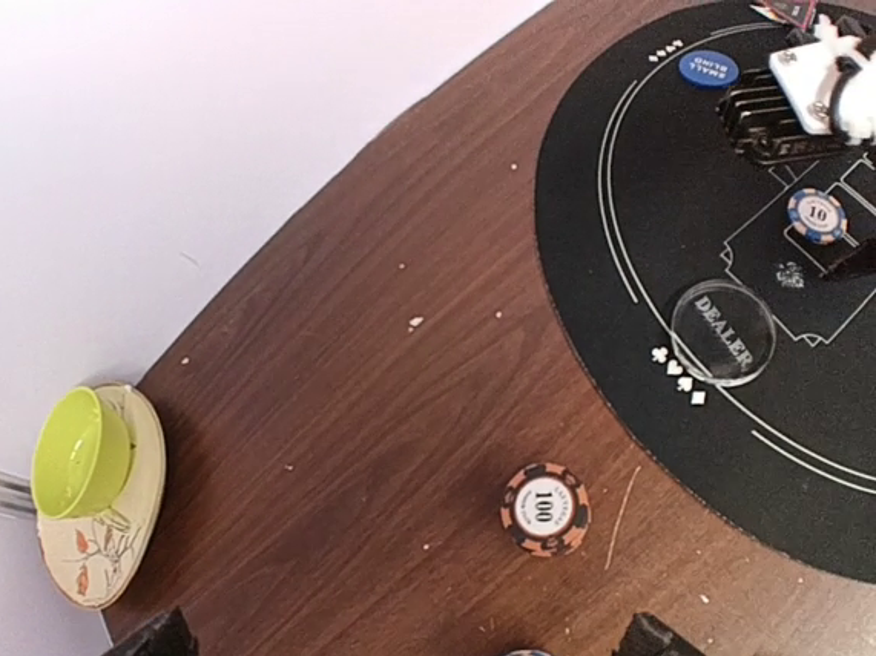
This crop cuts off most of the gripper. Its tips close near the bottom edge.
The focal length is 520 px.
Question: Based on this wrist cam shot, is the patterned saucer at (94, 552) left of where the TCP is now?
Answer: Yes.

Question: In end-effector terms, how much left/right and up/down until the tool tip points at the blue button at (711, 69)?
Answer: The in-plane displacement between the gripper axis and the blue button at (711, 69) amounts to 23.7 centimetres right and 18.5 centimetres up.

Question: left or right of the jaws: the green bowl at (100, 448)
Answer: Aligning the TCP with the green bowl at (100, 448) requires a shift to the left.

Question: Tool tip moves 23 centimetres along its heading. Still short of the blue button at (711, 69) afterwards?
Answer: Yes.

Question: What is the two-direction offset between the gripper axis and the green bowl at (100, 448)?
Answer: To line the gripper up with the green bowl at (100, 448) in its own frame, it should move 22.8 centimetres left and 9.9 centimetres down.

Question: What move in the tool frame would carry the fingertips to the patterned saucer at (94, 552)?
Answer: The hand-frame displacement from the fingertips to the patterned saucer at (94, 552) is 26.8 centimetres left, 20.3 centimetres down and 21.9 centimetres forward.

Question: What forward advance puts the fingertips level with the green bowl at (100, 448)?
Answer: In the pointing direction, the distance still to close between the jaws and the green bowl at (100, 448) is 22.7 centimetres.

